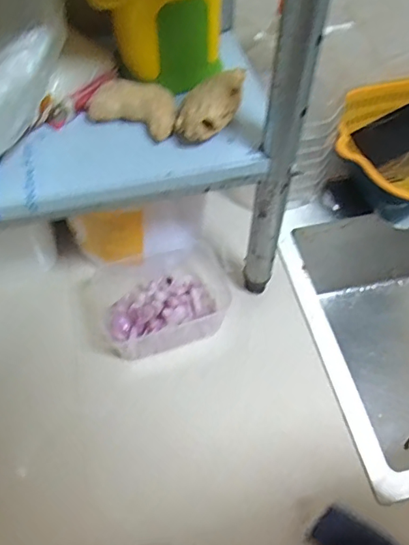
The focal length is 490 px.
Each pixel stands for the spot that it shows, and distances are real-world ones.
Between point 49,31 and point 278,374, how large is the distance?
1.318ft

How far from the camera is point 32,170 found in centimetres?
40.8

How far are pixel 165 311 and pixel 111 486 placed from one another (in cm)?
18.5

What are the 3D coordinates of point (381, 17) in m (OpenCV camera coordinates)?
(0.232, -0.334, 0.633)

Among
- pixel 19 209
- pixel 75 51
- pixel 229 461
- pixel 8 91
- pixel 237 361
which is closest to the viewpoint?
pixel 8 91

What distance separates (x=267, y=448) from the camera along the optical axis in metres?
0.506

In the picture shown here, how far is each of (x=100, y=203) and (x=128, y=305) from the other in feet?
0.627

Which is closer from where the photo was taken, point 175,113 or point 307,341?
point 175,113

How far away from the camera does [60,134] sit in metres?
0.433

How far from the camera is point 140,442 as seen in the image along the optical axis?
514mm

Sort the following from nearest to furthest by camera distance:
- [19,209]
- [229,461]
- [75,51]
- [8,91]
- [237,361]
[8,91] < [19,209] < [75,51] < [229,461] < [237,361]

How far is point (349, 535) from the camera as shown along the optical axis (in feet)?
1.472

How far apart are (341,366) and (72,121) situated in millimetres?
385

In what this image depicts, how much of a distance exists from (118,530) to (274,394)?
0.202m

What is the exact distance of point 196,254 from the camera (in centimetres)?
59.5

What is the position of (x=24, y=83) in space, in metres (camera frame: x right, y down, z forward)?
(-0.132, -0.138, 0.351)

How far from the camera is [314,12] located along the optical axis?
30.8 cm

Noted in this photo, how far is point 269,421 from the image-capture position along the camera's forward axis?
0.520m

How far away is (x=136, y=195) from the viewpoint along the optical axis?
1.340 feet

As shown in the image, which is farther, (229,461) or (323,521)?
(229,461)

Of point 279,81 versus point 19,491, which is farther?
point 19,491

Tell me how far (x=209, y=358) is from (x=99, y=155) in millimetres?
253

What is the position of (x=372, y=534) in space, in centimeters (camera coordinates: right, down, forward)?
(14.7, 22.9, 44.9)
